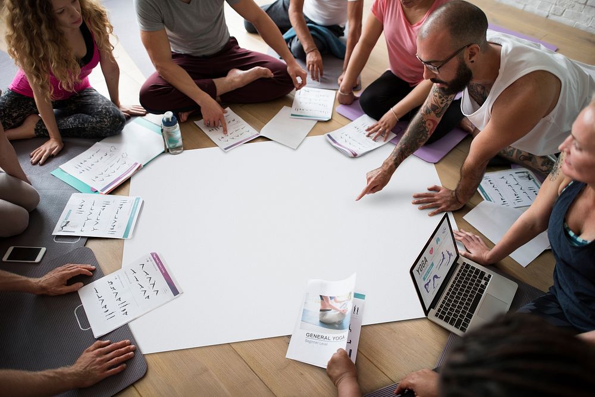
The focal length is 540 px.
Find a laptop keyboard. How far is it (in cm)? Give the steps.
Position in the image: (463, 296)
Opposite edges: (450, 324), (476, 268)
Apparent span = √((476 − 450)² + (324 − 268)²) = 62 px
True span ≈ 20.6 cm
Depth = focal length × true span ÷ apparent span = 540 × 20.6 ÷ 62 = 179.4 cm
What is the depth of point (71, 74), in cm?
227.4
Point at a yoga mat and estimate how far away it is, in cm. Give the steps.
Position in the image: (400, 129)
Opposite edges: (337, 108), (451, 149)
Apparent span = √((451 − 337)² + (149 − 108)²) = 121 px
True span ≈ 55.2 cm
Depth = focal length × true span ÷ apparent span = 540 × 55.2 ÷ 121 = 246.3 cm
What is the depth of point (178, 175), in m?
2.280
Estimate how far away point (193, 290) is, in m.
1.895
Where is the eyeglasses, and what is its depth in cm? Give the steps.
Position in the image: (443, 63)
Opposite edges: (425, 66), (472, 44)
Apparent span = √((472 − 425)² + (66 − 44)²) = 52 px
True span ≈ 17.8 cm
Depth = focal length × true span ÷ apparent span = 540 × 17.8 ÷ 52 = 184.8 cm
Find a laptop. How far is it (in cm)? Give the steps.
Position in the image: (458, 285)
Opposite edges: (422, 249), (490, 319)
Apparent span = √((490 − 422)² + (319 − 249)²) = 98 px
True span ≈ 32.3 cm
Depth = focal length × true span ÷ apparent span = 540 × 32.3 ÷ 98 = 178.0 cm
